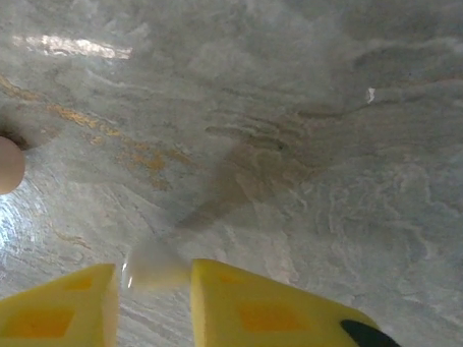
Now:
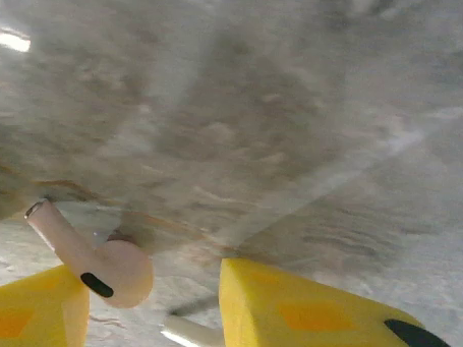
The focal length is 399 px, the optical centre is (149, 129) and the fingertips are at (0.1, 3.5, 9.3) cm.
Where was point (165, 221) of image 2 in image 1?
[77, 114]
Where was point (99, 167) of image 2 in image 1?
[8, 56]
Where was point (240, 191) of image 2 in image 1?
[127, 73]
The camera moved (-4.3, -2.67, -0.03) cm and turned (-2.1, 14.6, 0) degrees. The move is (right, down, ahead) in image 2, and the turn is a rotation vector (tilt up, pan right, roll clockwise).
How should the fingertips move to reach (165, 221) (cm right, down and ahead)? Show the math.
Match in image 1: (77, 114)
Lens distortion: small
Corrected for the turn = (77, 114) rotated by (2.1, -14.6, 0) degrees = (-36, 97)
Shift in x = -36 - 165 = -201 px
Pixels from centre = -36 - 149 = -185 px
Depth = (focal length * move right - pixels from centre * move ahead) / shift = (399 * (-4.3) - (-185) * (-0.03)) / (-201) = (-1715.7 - 5.55) / (-201) = -1721.25 / (-201) = 8.6 cm
Right of the camera = (x - centre x) * depth / focal length = (165 - 149) * 8.6 / 399 = 0.3 cm
Down from the camera = (y - centre y) * depth / focal length = (221 - 129) * 8.6 / 399 = 2.0 cm
Offset = (right, down, depth) - fingertips = (0.3, 2.0, 8.6) - (0.1, 3.5, 9.3) = (0.2, -1.5, -0.7) cm
If I closed now, would that point be between the fingertips? maybe
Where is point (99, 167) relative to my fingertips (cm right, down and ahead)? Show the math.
Match in image 1: (8, 56)
Lens distortion: small
Corrected for the turn = (8, 56) rotated by (2.1, -14.6, 0) degrees = (-123, 29)
Shift in x = -123 - 99 = -222 px
Pixels from centre = -123 - 149 = -272 px
Depth = (focal length * move right - pixels from centre * move ahead) / shift = (399 * (-4.3) - (-272) * (-0.03)) / (-222) = (-1715.7 - 8.16) / (-222) = -1723.86 / (-222) = 7.8 cm
Right of the camera = (x - centre x) * depth / focal length = (99 - 149) * 7.8 / 399 = -1.0 cm
Down from the camera = (y - centre y) * depth / focal length = (167 - 129) * 7.8 / 399 = 0.7 cm
Offset = (right, down, depth) - fingertips = (-1.0, 0.7, 7.8) - (0.1, 3.5, 9.3) = (-1.1, -2.8, -1.5) cm
If I closed now, would that point be between the fingertips? no
